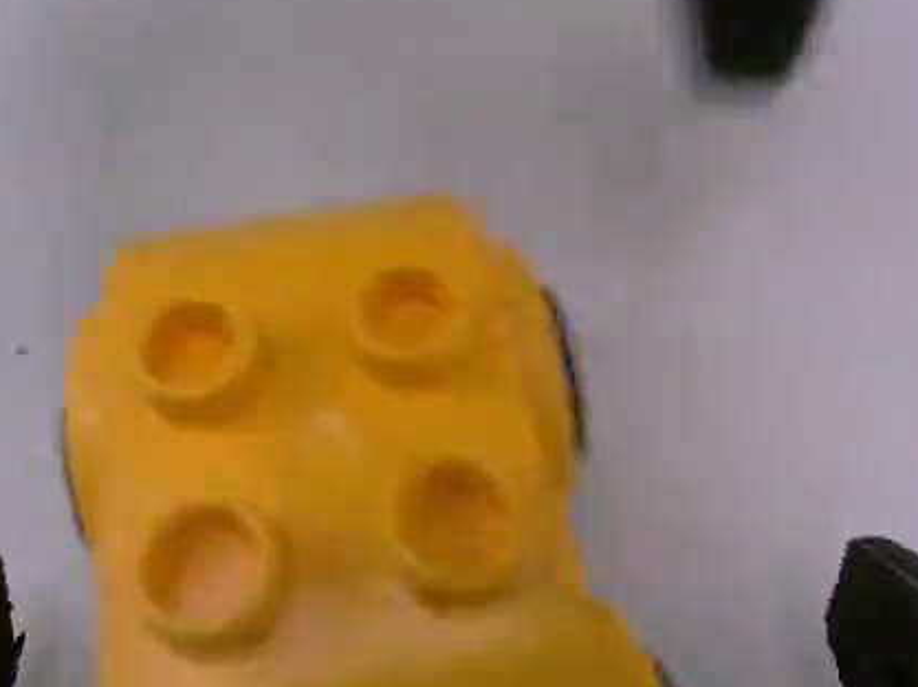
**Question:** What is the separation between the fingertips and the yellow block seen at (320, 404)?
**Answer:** Something like 3.4 cm.

